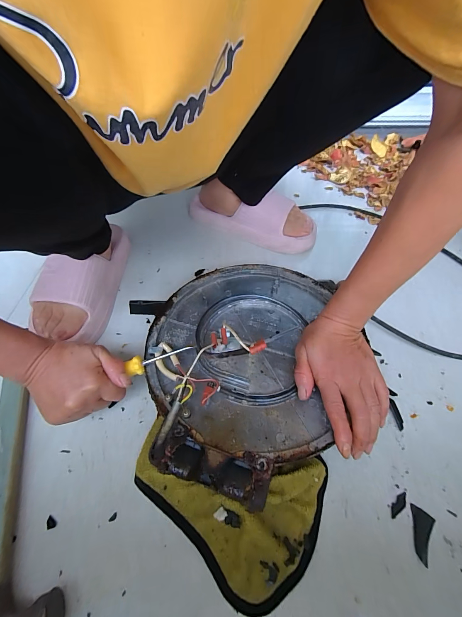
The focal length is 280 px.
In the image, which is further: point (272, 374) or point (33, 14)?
point (272, 374)

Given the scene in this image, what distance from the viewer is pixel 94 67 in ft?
0.393

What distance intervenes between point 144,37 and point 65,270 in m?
0.341

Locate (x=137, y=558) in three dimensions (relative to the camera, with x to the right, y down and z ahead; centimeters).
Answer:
(-9.1, 24.3, 26.9)

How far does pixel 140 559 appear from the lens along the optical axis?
26.8 cm

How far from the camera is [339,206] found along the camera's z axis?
0.615 meters

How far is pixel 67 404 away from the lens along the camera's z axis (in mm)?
284

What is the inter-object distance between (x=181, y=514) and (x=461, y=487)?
299 mm

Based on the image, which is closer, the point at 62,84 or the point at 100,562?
the point at 62,84

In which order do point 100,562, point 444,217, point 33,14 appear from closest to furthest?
point 33,14, point 444,217, point 100,562

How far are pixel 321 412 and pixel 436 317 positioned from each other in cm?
27.4

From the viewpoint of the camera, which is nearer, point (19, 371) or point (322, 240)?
point (19, 371)

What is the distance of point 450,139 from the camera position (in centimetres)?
21.3

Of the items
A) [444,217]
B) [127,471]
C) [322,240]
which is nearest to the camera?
[444,217]

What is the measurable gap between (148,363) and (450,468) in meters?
0.364

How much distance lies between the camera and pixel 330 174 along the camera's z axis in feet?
2.259

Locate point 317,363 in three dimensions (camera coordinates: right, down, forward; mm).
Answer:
(99, 62, 316)

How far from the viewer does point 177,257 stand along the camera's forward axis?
0.526m

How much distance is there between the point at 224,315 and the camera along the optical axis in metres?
0.396

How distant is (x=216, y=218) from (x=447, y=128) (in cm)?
41.7

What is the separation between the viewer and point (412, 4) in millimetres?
151

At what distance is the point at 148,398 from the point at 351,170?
70.3cm

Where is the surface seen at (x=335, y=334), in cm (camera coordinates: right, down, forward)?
(12.3, 3.1, 32.6)
